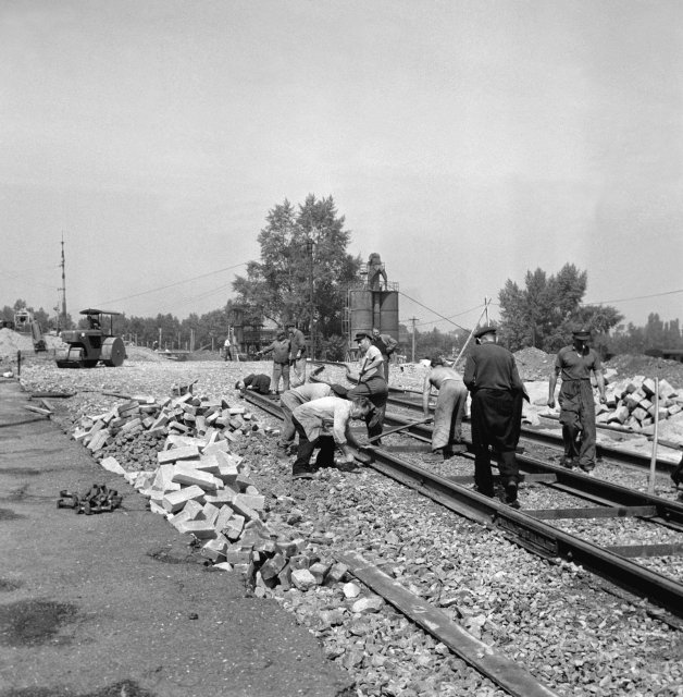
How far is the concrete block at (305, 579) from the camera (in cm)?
478.1
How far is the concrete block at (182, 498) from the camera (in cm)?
670.3
